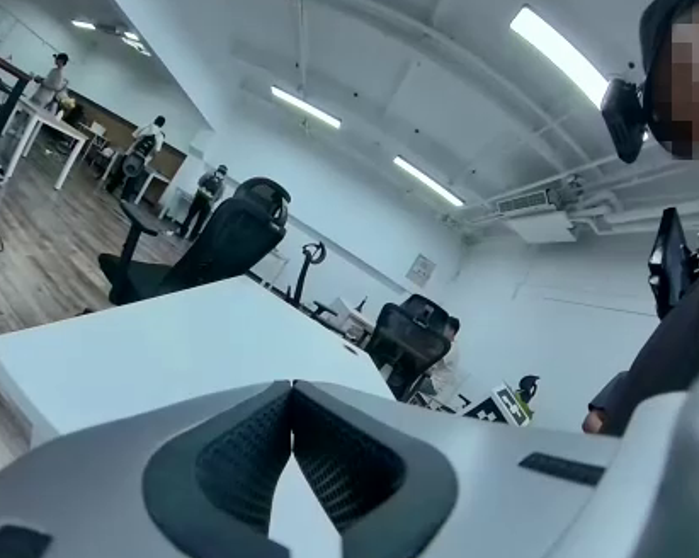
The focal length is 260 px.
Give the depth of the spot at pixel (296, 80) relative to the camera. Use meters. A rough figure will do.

3.36 meters

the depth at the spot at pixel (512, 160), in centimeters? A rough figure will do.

308 centimeters

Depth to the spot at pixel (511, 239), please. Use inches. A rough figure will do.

163 inches

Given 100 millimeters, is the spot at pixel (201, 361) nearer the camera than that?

no

